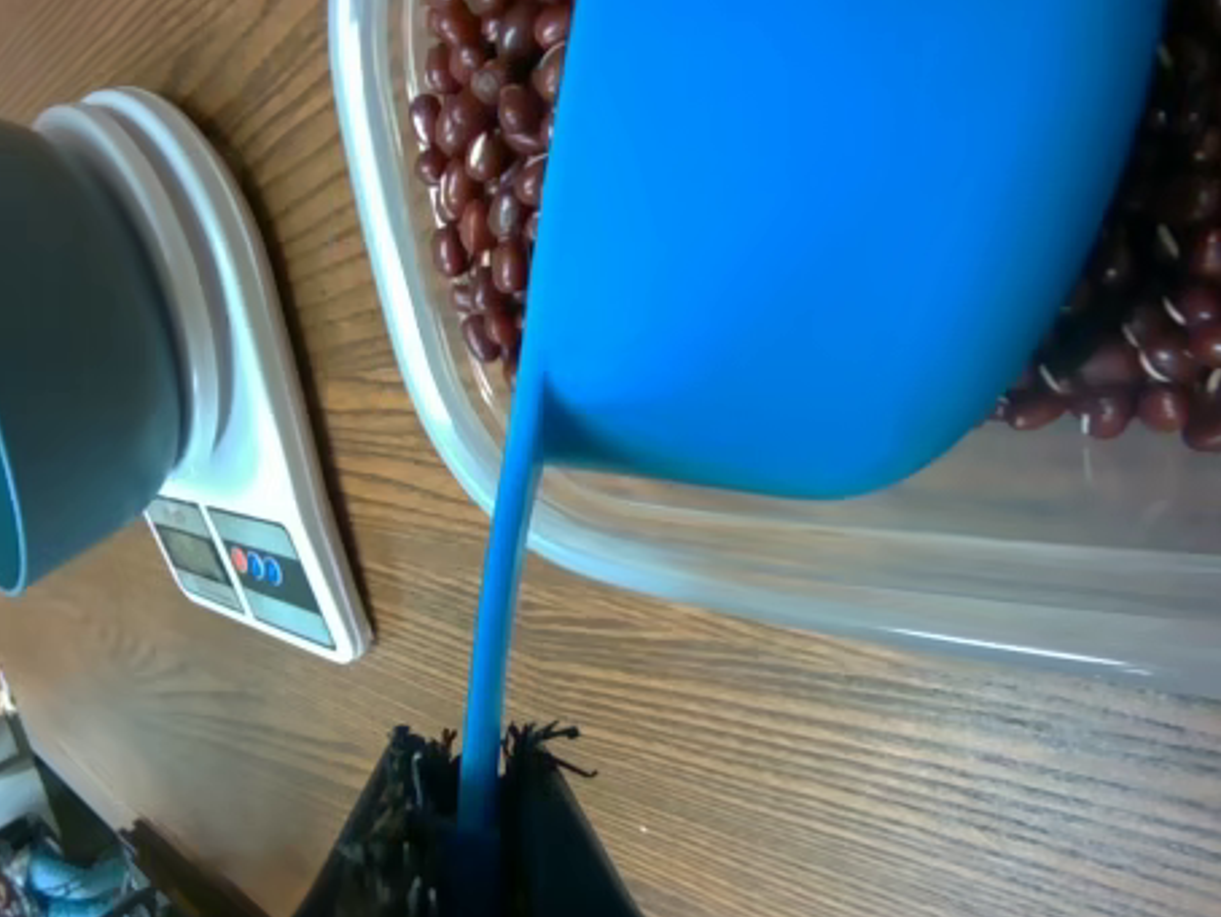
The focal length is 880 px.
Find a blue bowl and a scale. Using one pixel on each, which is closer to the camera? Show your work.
Blue bowl: pixel (1, 281), depth ≈ 23.3 cm
Scale: pixel (240, 512), depth ≈ 33.8 cm
Depths: 23.3 < 33.8
Closer to the camera: blue bowl
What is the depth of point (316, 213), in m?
0.277
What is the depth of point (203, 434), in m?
0.304
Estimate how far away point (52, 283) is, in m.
0.245
